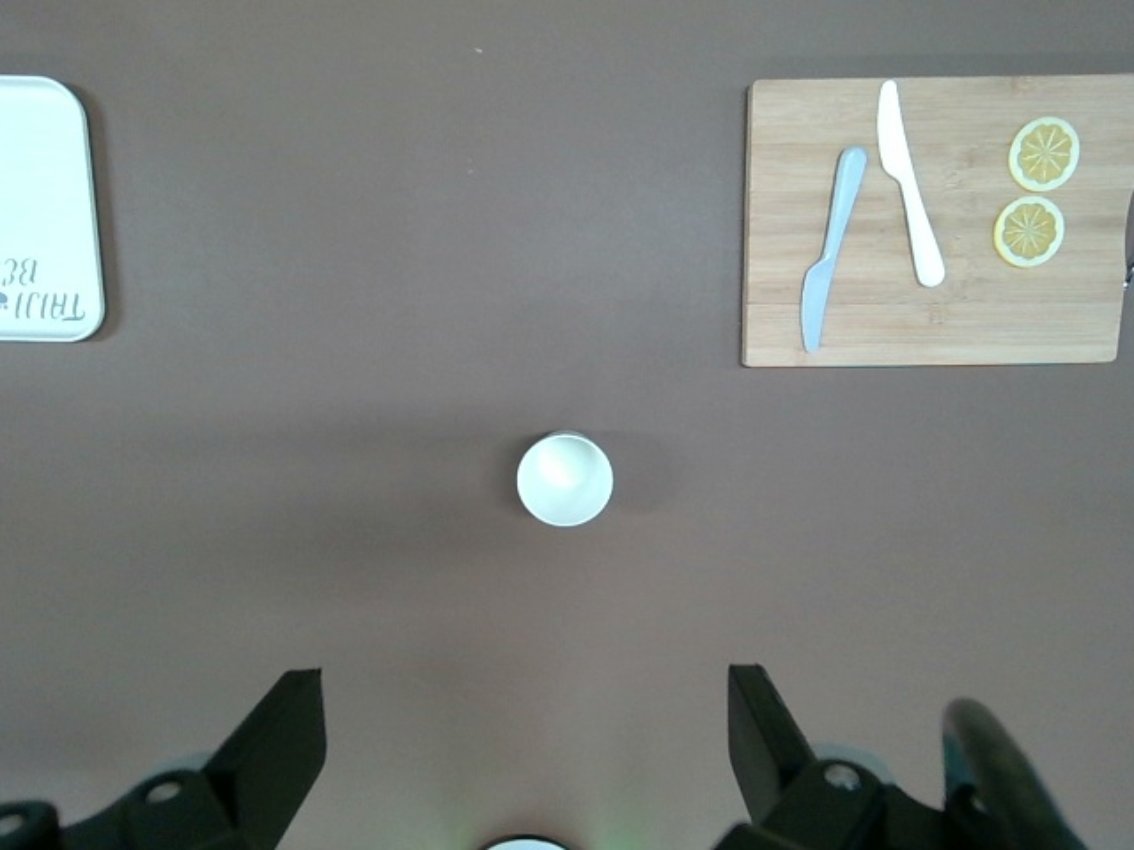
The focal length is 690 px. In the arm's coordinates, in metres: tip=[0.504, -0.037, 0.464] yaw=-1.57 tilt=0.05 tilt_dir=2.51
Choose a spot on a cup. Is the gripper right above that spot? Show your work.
Cup: at (564, 477)
Going straight down, the gripper lands at: (568, 414)
Offset right in the picture ~ -0.003 m
Offset up in the picture ~ -0.051 m
Picture right, in the arm's axes = (cos(yaw), sin(yaw)) = (cos(-1.57), sin(-1.57)) = (0.001, -1.000)
Picture up, in the arm's axes = (-sin(yaw), cos(yaw)) = (1.000, 0.001)
Move = offset right * picture right + offset up * picture up = -0.003 * (0.001, -1.000) + (-0.051) * (1.000, 0.001) = (-0.051, 0.003) m
New position = tip + move = (0.504, -0.037) + (-0.051, 0.003) = (0.453, -0.034) m
Distance to move = sqrt((-0.051)**2 + 0.003**2) = 0.051 m
Lined up (within 0.02 m)? 0.051 >= 0.02, so no
